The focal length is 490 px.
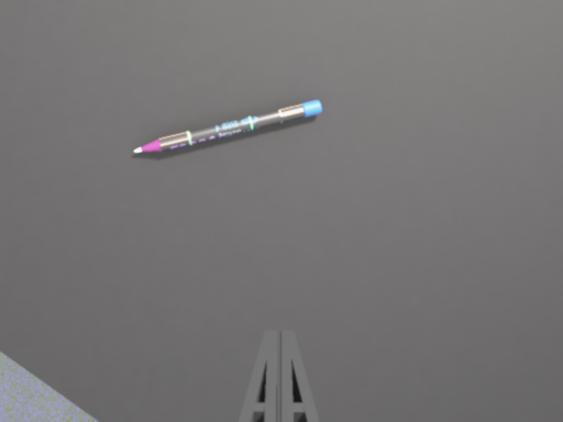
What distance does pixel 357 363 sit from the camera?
18.84 inches

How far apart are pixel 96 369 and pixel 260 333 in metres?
0.140

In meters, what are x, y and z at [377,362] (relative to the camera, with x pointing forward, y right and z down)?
(0.485, 0.095, 0.150)

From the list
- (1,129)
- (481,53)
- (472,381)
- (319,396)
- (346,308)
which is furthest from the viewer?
(472,381)

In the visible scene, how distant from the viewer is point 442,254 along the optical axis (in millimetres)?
446

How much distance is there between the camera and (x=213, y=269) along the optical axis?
395mm

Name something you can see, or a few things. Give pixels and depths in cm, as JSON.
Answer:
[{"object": "pen", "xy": [233, 126], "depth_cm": 34.0}]

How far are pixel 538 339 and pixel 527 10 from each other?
0.345 m

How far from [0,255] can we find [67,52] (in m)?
0.153

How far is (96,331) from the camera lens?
0.392 m

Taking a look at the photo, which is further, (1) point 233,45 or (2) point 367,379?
(2) point 367,379

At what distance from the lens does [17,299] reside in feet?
1.195

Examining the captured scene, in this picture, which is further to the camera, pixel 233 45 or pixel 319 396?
pixel 319 396

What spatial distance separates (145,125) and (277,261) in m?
0.152

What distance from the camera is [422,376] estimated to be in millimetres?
510

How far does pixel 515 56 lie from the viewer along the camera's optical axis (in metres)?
0.380

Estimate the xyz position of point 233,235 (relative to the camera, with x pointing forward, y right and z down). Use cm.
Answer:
(38.6, -3.8, 2.0)

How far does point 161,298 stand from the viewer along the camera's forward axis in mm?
394
